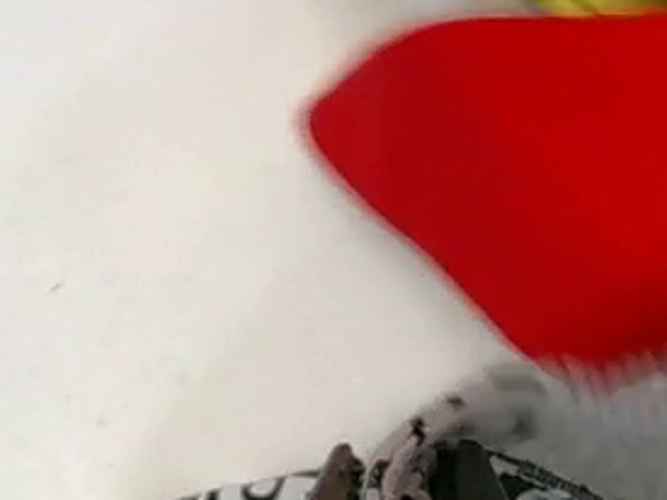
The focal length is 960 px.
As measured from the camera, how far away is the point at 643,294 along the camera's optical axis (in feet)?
0.761

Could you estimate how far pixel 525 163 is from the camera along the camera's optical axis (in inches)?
9.69

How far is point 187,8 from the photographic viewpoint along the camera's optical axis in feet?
1.366

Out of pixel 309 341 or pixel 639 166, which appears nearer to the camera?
pixel 639 166

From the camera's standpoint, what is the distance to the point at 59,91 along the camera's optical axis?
43.5 cm

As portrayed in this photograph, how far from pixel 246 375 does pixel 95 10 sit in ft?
0.567

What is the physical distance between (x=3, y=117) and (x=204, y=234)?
0.379 feet

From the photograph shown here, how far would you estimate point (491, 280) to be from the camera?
27.0 centimetres

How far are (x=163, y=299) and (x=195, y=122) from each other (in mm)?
74

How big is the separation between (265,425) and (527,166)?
7.06 inches

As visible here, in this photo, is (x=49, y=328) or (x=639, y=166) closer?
(x=639, y=166)

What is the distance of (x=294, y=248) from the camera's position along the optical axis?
0.385 meters

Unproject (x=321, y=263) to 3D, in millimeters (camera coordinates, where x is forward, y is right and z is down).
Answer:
(381, -5, 6)

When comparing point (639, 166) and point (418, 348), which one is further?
point (418, 348)

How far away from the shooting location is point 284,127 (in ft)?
1.291

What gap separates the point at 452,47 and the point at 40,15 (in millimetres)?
252

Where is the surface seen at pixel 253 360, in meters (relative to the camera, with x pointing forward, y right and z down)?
(0.386, -0.032, 0.044)

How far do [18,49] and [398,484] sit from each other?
1.219 ft

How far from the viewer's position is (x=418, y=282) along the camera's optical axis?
0.365 m

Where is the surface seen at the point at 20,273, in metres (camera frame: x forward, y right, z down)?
(0.432, -0.136, 0.011)

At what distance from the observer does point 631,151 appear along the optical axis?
0.765ft
